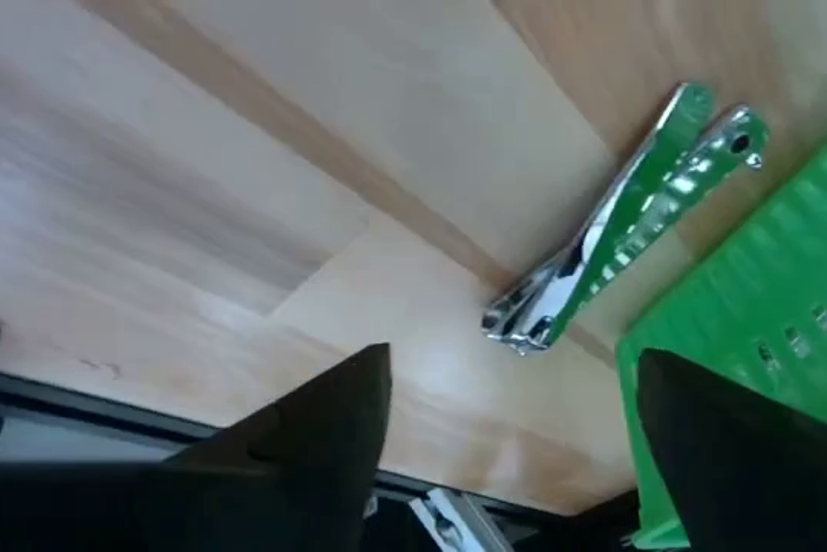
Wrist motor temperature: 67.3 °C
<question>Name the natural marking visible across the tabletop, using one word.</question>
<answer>Grain</answer>
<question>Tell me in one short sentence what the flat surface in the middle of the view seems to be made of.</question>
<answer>The surface seems to be made of wood.</answer>
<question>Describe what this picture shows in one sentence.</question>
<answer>A shiny metal nail clipper lies on a wooden surface beside a bright green plastic basket, with dark gripper fingers in the foreground.</answer>
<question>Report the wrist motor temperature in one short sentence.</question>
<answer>The wrist motor temperature is 67.3 °C.</answer>
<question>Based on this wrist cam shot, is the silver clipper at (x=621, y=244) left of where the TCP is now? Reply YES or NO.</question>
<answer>NO</answer>
